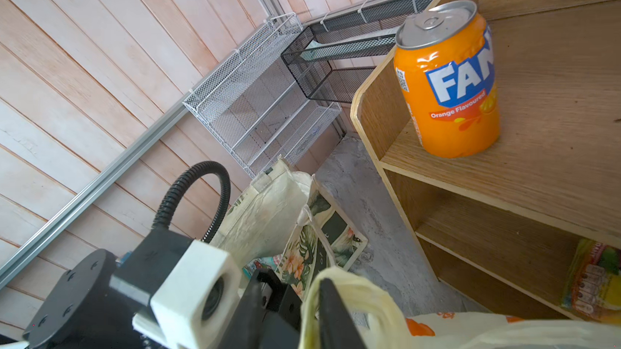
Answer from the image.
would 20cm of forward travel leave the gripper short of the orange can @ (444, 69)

no

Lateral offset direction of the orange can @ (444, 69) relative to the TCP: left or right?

right

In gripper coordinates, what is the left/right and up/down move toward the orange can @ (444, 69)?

right by 11.2cm / up by 5.8cm

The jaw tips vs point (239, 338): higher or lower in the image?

higher

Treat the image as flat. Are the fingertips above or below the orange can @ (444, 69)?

below

